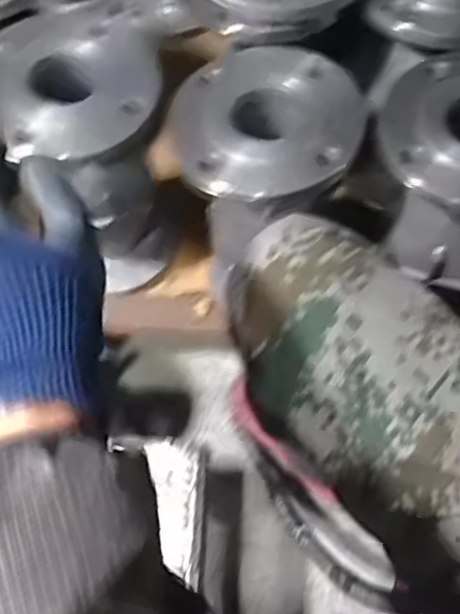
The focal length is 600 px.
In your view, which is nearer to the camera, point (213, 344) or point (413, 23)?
point (413, 23)

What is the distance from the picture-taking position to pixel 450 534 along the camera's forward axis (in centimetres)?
40.4

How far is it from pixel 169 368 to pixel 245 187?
45.6 cm

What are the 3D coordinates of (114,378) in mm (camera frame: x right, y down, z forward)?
(-172, 111, 913)

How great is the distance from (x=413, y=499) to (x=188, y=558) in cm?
26.8

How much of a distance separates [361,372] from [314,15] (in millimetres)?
393

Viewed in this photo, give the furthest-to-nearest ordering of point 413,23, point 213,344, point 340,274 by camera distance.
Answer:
point 213,344
point 413,23
point 340,274

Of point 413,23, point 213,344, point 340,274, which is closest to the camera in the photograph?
point 340,274

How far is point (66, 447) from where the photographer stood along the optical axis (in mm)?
223

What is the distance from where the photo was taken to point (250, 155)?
21.09 inches

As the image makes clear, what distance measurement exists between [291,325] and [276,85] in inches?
11.07

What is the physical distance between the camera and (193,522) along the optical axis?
23.35 inches

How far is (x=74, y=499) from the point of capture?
0.702ft

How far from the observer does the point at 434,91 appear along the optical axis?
0.547 meters

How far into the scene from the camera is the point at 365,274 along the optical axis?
16.09 inches

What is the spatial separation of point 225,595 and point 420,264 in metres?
0.489

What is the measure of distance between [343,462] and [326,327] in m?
0.105

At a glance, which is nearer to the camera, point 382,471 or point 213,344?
point 382,471

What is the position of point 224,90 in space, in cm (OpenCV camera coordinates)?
(-0.2, -19.8, 57.7)

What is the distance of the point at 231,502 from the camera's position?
79.7 cm

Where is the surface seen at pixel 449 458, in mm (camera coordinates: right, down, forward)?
(149, 103, 387)

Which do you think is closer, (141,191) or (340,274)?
(340,274)

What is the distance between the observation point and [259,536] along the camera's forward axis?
2.538ft
